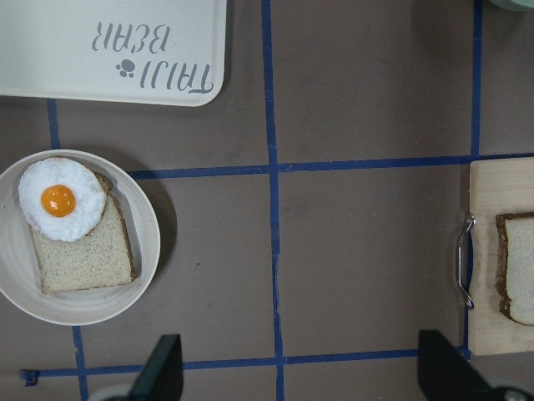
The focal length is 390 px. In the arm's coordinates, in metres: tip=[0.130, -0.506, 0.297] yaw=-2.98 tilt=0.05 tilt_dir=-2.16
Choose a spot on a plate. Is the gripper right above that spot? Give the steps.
Plate: at (77, 308)
Where the gripper would land: (271, 230)
Gap right in the image ≈ -0.230 m
Gap up in the image ≈ -0.086 m
Image right, in the arm's axes = (cos(yaw), sin(yaw)) = (cos(-2.98), sin(-2.98)) = (-0.987, -0.161)
Image up, in the arm's axes = (-sin(yaw), cos(yaw)) = (0.161, -0.987)
Move = gap right · image right + gap up · image up = -0.230 · (-0.987, -0.161) + (-0.086) · (0.161, -0.987) = (0.213, 0.122) m
Goal = tip + move = (0.130, -0.506) + (0.213, 0.122) = (0.343, -0.384) m
Length of the move = √(0.213² + 0.122²) = 0.245 m
Lined up (within 0.02 m)? 0.245 ≥ 0.02, so no
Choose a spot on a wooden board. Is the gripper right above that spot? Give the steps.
Wooden board: at (501, 187)
Where the gripper would land: (271, 230)
Gap right in the image ≈ 0.265 m
Gap up in the image ≈ 0.045 m
Image right, in the arm's axes = (cos(yaw), sin(yaw)) = (cos(-2.98), sin(-2.98)) = (-0.987, -0.161)
Image up, in the arm's axes = (-sin(yaw), cos(yaw)) = (0.161, -0.987)
Move = gap right · image right + gap up · image up = 0.265 · (-0.987, -0.161) + 0.045 · (0.161, -0.987) = (-0.254, -0.087) m
Goal = tip + move = (0.130, -0.506) + (-0.254, -0.087) = (-0.124, -0.593) m
Length of the move = √((-0.254)² + (-0.087)²) = 0.268 m
Lined up (within 0.02 m)? 0.268 ≥ 0.02, so no
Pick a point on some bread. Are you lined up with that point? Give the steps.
Bread: at (514, 284)
Where the gripper would land: (271, 230)
Gap right in the image ≈ 0.279 m
Gap up in the image ≈ -0.067 m
Image right, in the arm's axes = (cos(yaw), sin(yaw)) = (cos(-2.98), sin(-2.98)) = (-0.987, -0.161)
Image up, in the arm's axes = (-sin(yaw), cos(yaw)) = (0.161, -0.987)
Move = gap right · image right + gap up · image up = 0.279 · (-0.987, -0.161) + (-0.067) · (0.161, -0.987) = (-0.286, 0.021) m
Goal = tip + move = (0.130, -0.506) + (-0.286, 0.021) = (-0.156, -0.485) m
Length of the move = √((-0.286)² + 0.021²) = 0.287 m
Lined up (within 0.02 m)? 0.287 ≥ 0.02, so no
